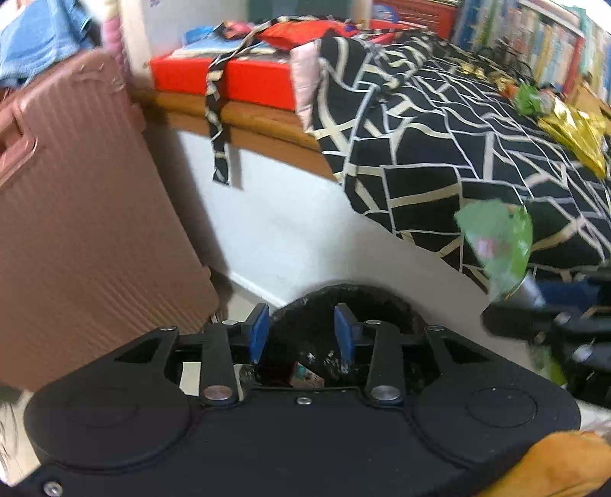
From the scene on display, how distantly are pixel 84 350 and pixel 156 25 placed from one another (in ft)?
1.844

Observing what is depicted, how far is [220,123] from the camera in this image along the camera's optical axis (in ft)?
1.067

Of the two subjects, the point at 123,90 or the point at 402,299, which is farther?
the point at 402,299

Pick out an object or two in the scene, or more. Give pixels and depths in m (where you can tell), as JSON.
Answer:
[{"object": "bed", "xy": [439, 161], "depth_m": 0.227}, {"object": "black bin", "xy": [345, 299]}]

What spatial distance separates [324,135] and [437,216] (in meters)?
0.131

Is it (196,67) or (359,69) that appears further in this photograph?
(196,67)

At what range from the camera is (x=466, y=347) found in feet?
0.254

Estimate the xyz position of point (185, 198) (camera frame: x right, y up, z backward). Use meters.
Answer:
(-0.271, 0.098, -0.609)

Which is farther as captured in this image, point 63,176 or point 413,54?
point 413,54

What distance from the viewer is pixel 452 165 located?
0.740 ft

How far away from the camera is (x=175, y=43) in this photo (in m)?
0.351

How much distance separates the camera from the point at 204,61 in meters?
0.285

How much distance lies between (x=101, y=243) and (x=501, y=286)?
0.474 meters

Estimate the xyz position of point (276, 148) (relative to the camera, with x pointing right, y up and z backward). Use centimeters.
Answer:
(-3.2, 10.9, -32.4)

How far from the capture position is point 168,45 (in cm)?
34.2

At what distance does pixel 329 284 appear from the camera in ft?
1.788

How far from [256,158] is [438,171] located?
0.256 metres

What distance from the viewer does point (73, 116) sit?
0.235 m
